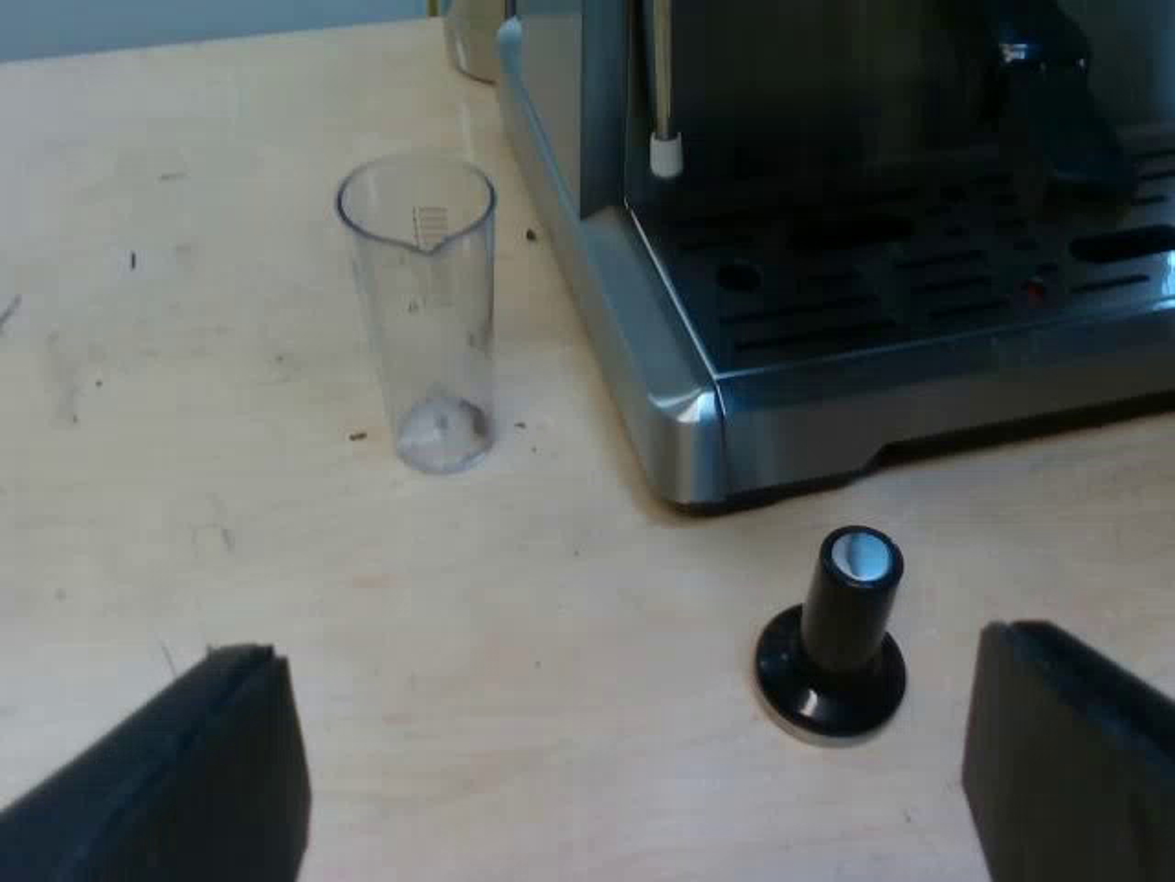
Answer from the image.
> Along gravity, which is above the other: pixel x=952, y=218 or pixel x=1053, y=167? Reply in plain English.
Of pixel x=952, y=218 and pixel x=1053, y=167, pixel x=1053, y=167 is higher.
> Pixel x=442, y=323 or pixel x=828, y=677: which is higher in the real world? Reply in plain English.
Of pixel x=442, y=323 and pixel x=828, y=677, pixel x=442, y=323 is higher.
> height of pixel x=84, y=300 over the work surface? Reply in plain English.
Pixel x=84, y=300 is 0.0 centimetres above the work surface.
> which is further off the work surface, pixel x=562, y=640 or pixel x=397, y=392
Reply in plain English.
The one that's higher is pixel x=397, y=392.
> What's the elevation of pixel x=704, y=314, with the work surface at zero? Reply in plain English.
Relative to the work surface, the height of pixel x=704, y=314 is 5.6 centimetres.
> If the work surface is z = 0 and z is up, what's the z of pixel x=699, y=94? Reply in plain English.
Relative to the work surface, the height of pixel x=699, y=94 is 10.3 centimetres.
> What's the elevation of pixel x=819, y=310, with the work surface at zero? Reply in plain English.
Pixel x=819, y=310 is 5.5 centimetres above the work surface.
